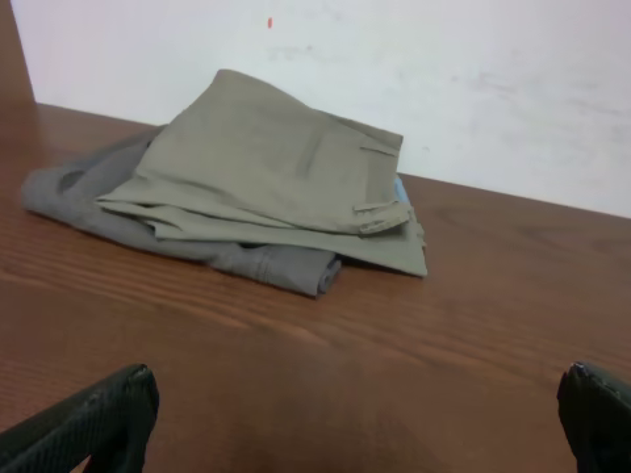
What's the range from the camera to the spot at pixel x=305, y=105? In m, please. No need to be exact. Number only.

0.57

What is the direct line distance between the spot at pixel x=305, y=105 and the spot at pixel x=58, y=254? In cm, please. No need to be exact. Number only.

33

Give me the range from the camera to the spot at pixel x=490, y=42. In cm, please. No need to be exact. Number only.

49

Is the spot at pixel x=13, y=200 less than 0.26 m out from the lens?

no

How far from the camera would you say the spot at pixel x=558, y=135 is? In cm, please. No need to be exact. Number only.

52

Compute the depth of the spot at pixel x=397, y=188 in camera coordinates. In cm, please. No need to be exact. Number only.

52

